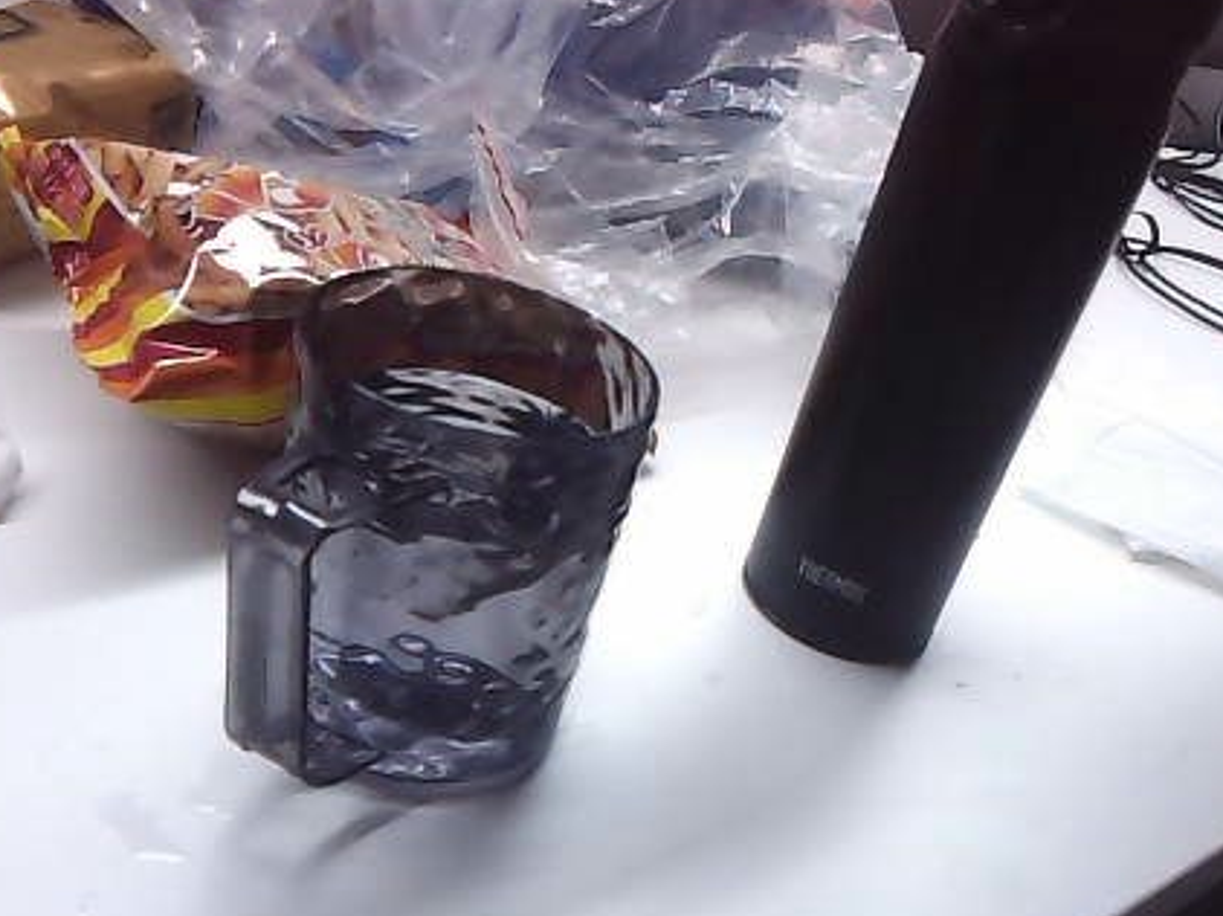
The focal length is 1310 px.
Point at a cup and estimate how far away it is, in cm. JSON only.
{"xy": [421, 546], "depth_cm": 26.0}
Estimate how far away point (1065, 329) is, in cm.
35.3
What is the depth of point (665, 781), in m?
0.33
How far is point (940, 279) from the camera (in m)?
0.34
